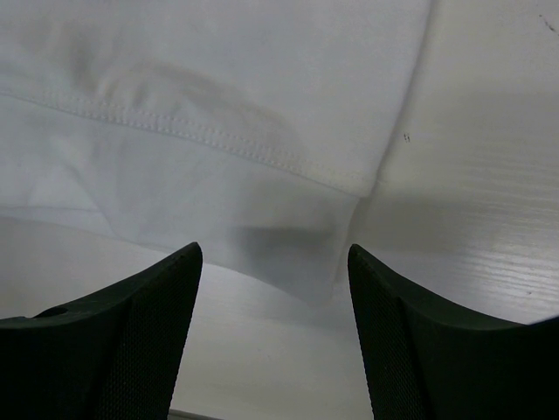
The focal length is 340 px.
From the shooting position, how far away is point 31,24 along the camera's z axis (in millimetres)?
183

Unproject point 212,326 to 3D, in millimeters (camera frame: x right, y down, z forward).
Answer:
(-47, 74, 213)

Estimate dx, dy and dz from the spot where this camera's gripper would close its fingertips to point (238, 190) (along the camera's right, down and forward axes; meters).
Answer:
(-0.021, -0.028, 0.038)

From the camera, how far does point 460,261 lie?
0.177 metres

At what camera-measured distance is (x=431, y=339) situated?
0.063m

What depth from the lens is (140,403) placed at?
0.088 meters

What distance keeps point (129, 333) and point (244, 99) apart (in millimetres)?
126

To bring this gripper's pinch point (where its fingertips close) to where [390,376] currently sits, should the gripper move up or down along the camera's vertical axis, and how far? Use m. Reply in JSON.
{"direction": "down", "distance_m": 0.024}

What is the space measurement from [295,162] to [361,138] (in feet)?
0.114

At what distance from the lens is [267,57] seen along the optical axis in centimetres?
16.7

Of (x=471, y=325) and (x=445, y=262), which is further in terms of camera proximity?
(x=445, y=262)

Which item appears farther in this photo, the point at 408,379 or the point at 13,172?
the point at 13,172

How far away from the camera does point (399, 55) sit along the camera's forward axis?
0.516ft

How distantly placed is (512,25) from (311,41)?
8.8cm

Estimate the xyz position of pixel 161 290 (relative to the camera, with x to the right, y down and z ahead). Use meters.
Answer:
(-0.037, 0.024, 0.101)

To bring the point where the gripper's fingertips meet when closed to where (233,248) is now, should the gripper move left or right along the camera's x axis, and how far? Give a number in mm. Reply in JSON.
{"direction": "left", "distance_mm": 25}

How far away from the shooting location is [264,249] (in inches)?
7.62

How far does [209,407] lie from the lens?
23.0 cm

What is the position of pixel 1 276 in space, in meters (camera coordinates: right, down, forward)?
(-0.195, 0.047, 0.232)

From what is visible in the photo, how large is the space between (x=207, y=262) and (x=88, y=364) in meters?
0.137

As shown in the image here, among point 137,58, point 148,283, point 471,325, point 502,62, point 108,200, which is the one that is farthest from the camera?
point 108,200

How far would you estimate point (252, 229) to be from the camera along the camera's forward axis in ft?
0.628

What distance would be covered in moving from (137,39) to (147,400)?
16.6 cm

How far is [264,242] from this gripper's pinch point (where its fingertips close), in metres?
0.044

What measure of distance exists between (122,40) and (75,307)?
0.151 m

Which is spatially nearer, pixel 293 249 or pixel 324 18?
pixel 324 18

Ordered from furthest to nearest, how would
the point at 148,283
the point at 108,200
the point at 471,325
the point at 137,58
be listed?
the point at 108,200, the point at 137,58, the point at 148,283, the point at 471,325
